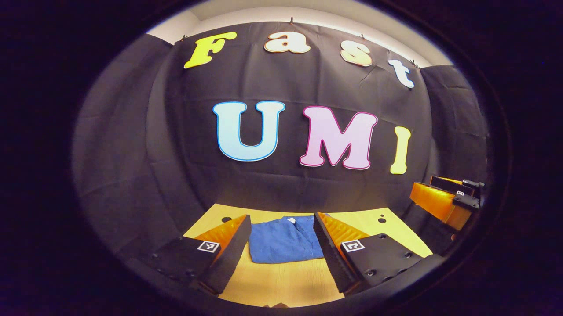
Query: How far is the spot at pixel (171, 222) from where the picture was taken in inches?
Result: Approximately 24.7 inches.
Query: Does the spot at pixel (347, 168) appear deeper in the image than the spot at pixel (298, 238)?
Result: Yes.
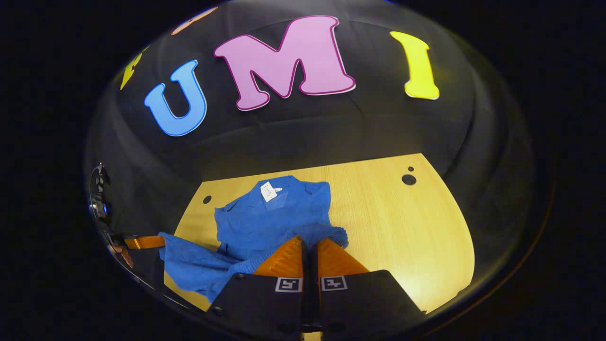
Query: How far is the spot at pixel (356, 128) from where the picture was taken in inches?
Result: Approximately 18.1 inches.
Query: Does the spot at pixel (270, 143) appear deeper in the image than the spot at pixel (195, 195)?
Result: No.
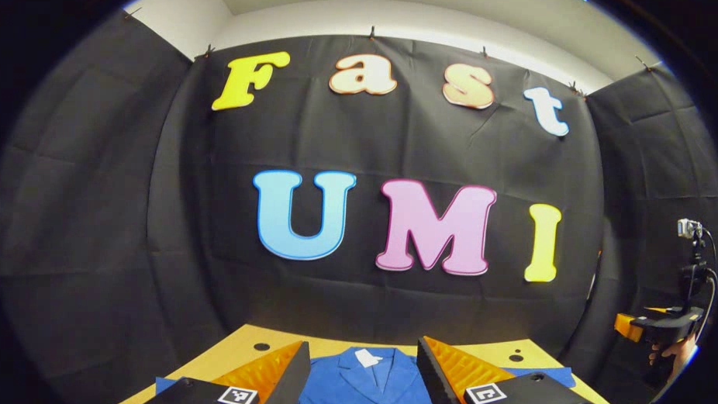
Query: How far is the spot at pixel (319, 387) from where the picture was taken in inches?
Result: Approximately 17.8 inches.
Query: Does the spot at pixel (334, 381) appear deeper in the image than the spot at pixel (551, 290)?
Result: No.
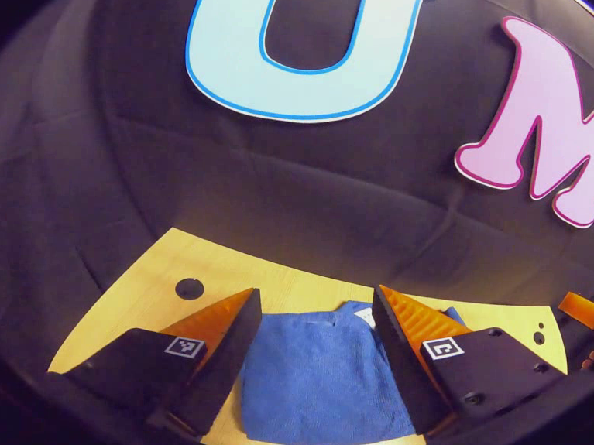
Query: How far is the spot at pixel (235, 205) from where the picture was taken in inches?
Result: Approximately 16.7 inches.
Query: Does the spot at pixel (293, 232) appear deeper in the image than the spot at pixel (209, 135)?
Result: Yes.
